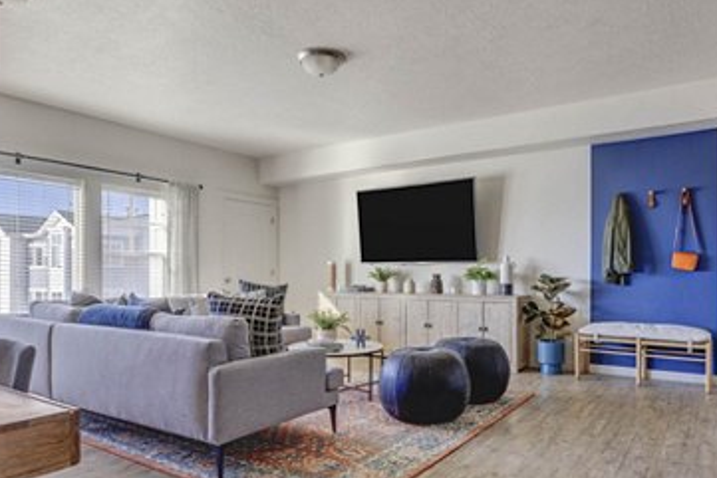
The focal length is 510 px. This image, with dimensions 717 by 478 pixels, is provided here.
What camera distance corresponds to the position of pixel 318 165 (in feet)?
21.9

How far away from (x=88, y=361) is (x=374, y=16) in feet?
9.13

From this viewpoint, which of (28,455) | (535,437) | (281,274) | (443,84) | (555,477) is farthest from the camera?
(281,274)

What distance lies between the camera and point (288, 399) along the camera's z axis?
2.89 meters

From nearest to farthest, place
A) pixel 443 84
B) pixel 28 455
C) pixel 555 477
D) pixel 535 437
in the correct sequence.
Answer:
pixel 28 455 → pixel 555 477 → pixel 535 437 → pixel 443 84

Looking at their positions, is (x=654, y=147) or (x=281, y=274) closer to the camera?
(x=654, y=147)

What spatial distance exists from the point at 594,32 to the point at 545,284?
257cm

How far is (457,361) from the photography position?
347 cm

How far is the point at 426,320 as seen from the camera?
5.72 meters

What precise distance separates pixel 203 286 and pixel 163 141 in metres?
1.77

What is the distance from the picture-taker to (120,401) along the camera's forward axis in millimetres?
2965

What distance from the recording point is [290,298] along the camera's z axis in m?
7.34

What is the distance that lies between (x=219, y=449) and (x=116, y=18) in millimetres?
2672

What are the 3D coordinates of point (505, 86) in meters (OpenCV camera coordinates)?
(1.27, -1.30, 4.47)

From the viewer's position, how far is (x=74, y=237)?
5.30m

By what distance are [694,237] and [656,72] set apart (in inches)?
61.5

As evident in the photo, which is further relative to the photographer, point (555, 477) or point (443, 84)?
point (443, 84)

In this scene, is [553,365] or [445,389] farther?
[553,365]

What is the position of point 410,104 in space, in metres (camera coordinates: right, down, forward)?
(0.50, -1.26, 4.95)

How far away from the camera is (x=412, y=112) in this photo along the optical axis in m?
5.20

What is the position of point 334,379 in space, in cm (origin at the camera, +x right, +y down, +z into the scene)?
(-15, 91, 319)

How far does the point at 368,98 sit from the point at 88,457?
357 cm

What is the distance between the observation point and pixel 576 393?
4.21 m
